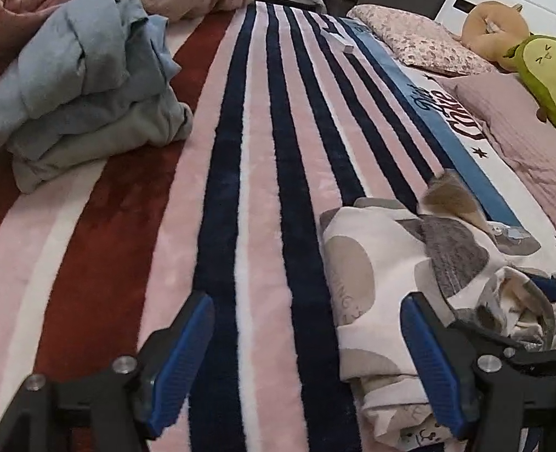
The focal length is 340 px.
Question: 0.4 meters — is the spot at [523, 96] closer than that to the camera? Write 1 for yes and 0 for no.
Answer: 0

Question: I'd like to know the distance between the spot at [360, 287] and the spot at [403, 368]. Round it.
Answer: 0.07 meters

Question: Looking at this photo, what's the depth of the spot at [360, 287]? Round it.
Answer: 0.22 meters

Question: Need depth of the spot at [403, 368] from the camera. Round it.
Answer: 0.17 meters

